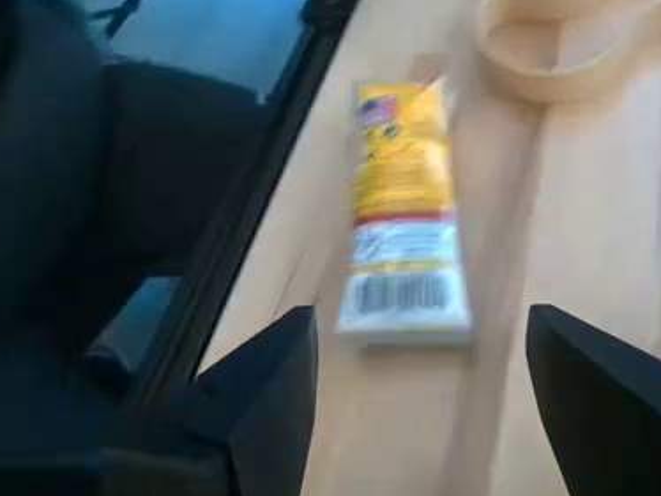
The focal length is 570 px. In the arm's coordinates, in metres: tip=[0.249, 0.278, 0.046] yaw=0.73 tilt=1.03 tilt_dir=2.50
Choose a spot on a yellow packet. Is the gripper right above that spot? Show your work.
Yellow packet: pixel (405, 306)
Going straight down, the gripper lands at: (483, 411)
Gap right in the picture ≈ -0.015 m
Gap up in the picture ≈ 0.024 m
Picture right, in the arm's axes = (cos(yaw), sin(yaw)) = (cos(0.73), sin(0.73)) = (0.745, 0.667)
Picture up, in the arm's axes = (-sin(yaw), cos(yaw)) = (-0.667, 0.745)
Move = gap right · picture right + gap up · picture up = -0.015 · (0.745, 0.667) + 0.024 · (-0.667, 0.745) = (-0.027, 0.008) m
New position = tip + move = (0.249, 0.278) + (-0.027, 0.008) = (0.222, 0.286) m
Distance to move = √((-0.027)² + 0.008²) = 0.028 m
Lined up (within 0.02 m)? 0.028 ≥ 0.02, so no
